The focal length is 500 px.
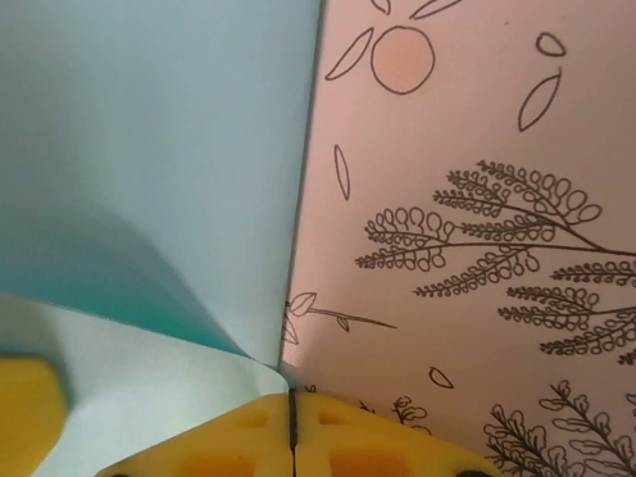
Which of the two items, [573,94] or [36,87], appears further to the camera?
[36,87]

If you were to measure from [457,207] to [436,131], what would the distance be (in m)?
0.011

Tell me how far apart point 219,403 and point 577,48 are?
0.283ft

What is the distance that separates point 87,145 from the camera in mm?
97

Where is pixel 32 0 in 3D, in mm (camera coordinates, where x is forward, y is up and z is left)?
(94, 47, 57)

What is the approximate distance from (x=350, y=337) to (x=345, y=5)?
52 mm

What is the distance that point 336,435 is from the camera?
0.074m

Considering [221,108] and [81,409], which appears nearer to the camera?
[221,108]

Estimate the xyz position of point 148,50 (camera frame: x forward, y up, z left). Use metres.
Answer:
(0.088, 0.034, 0.031)

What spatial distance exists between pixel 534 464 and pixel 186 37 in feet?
0.290

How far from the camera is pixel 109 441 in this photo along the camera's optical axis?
120mm

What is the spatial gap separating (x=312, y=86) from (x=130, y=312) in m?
0.061

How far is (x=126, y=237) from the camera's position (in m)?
0.099

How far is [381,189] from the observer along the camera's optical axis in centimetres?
7.7

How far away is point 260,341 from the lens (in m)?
0.093

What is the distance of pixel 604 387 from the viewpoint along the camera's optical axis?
0.071 m

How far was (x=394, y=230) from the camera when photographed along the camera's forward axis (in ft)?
0.255

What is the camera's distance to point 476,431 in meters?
0.081

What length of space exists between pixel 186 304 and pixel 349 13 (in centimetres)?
6.0

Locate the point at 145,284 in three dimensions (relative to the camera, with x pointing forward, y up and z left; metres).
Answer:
(0.100, -0.009, 0.035)

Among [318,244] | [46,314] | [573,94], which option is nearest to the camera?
[573,94]

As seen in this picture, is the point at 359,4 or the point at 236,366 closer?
the point at 359,4

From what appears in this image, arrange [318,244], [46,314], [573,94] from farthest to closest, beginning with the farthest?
1. [46,314]
2. [318,244]
3. [573,94]
